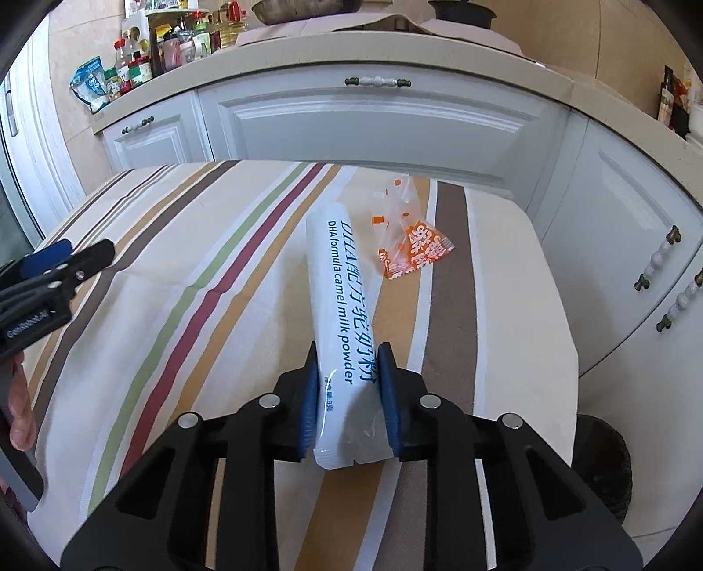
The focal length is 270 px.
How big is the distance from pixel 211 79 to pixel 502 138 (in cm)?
61.0

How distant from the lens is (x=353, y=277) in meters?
0.127

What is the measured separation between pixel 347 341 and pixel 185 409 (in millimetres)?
97

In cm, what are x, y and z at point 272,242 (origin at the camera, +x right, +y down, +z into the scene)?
(-6.0, -3.2, 20.0)

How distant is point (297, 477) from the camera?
95 millimetres

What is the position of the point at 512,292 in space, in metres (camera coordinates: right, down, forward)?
(0.111, 0.006, 0.163)

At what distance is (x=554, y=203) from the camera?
47.3 centimetres

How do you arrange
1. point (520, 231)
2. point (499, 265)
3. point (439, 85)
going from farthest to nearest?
point (439, 85) → point (520, 231) → point (499, 265)

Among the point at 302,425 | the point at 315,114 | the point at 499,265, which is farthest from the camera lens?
the point at 315,114

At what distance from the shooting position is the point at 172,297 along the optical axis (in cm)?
16.3

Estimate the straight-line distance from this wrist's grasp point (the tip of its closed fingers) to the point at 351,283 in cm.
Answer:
3.7

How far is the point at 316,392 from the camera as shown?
96 millimetres

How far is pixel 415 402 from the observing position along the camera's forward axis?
7.8cm

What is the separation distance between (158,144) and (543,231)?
0.979 m

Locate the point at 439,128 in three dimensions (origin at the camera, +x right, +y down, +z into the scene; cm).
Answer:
(17.3, -30.6, 45.1)

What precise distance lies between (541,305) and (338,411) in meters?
0.155

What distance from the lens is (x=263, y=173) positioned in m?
0.287

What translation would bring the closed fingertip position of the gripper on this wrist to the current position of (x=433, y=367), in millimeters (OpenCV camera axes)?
(41, 7, 1)

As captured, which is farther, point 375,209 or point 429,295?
point 375,209

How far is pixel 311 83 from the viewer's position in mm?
405

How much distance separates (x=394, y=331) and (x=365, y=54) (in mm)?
469

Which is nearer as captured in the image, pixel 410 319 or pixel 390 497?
pixel 390 497

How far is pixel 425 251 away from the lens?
184 mm

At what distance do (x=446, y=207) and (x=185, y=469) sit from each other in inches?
10.02

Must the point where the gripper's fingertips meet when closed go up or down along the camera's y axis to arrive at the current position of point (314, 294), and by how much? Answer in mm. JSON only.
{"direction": "up", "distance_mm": 31}

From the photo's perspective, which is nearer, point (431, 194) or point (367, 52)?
point (431, 194)

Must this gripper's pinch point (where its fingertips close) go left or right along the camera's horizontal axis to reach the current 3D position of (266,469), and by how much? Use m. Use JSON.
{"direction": "left", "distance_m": 0.022}
